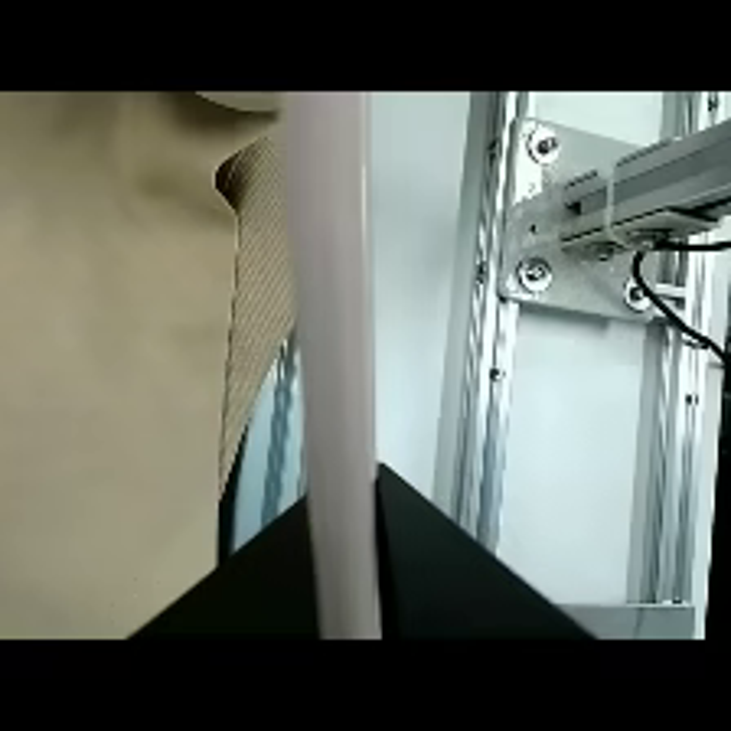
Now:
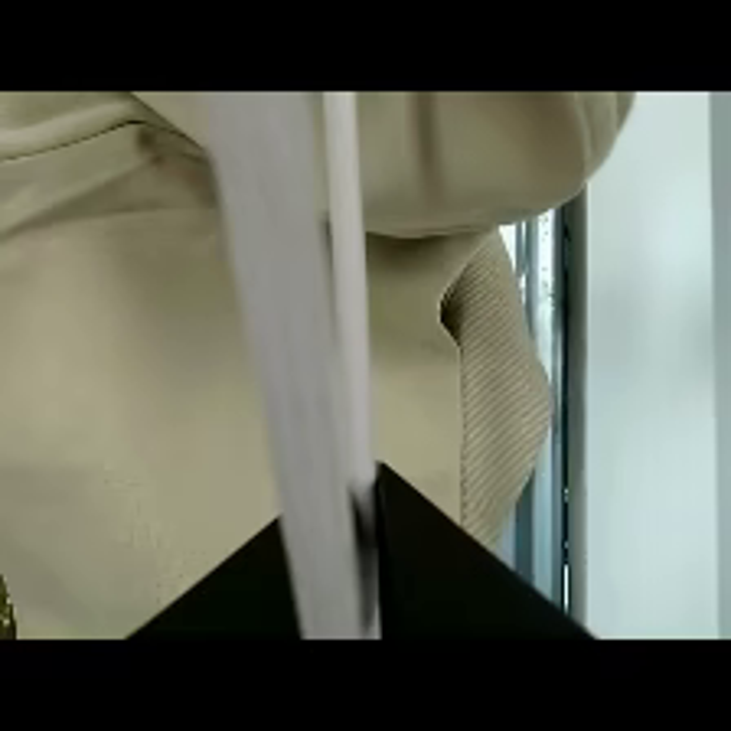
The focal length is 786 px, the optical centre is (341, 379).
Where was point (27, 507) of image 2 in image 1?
out of view
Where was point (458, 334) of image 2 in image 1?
[240, 201]
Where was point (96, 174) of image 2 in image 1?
out of view
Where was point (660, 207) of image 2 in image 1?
[424, 130]
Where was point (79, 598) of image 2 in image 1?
out of view
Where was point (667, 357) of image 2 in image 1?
[415, 254]
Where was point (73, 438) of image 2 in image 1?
out of view
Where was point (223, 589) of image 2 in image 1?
on the gripper
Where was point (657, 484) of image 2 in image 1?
[396, 357]
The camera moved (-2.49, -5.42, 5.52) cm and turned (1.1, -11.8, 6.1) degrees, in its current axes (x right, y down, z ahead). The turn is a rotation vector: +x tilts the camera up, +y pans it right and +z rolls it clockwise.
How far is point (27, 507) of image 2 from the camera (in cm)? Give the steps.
Match in image 1: out of view, so can't triangulate
Depth: about 26.8 cm
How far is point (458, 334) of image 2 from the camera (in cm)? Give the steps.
Match in image 1: (240, 201)
Lens distortion: small
Corrected for the turn = (240, 201) rotated by (-1.1, 11.8, -6.1) degrees = (385, 221)
Disparity in y = 221 - 334 = -113 px
Pixels from centre = 221 - 379 = -158 px
Depth = (focal length * move down - pixels from centre * move ahead) / disparity = (786 * (-5.42) - (-158) * 5.52) / (-113) = (-4260.12 - (-872.16)) / (-113) = -3387.96 / (-113) = 30.0 cm
